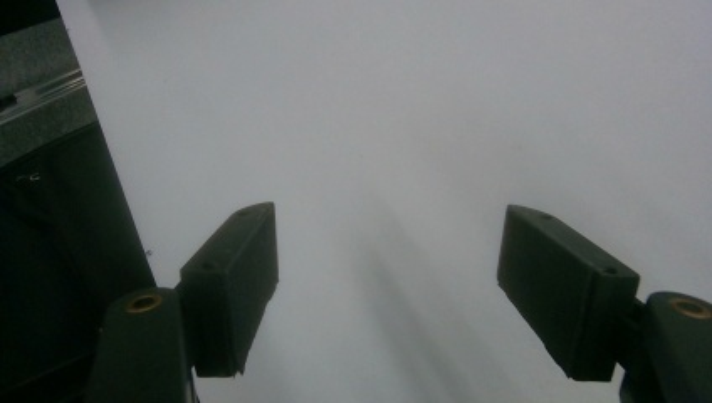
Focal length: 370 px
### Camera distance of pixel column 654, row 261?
Around 168 millimetres

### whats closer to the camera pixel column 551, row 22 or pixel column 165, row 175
Pixel column 165, row 175

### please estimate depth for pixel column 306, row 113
Around 218 millimetres

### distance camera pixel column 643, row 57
Around 221 millimetres

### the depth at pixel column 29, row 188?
Around 276 millimetres

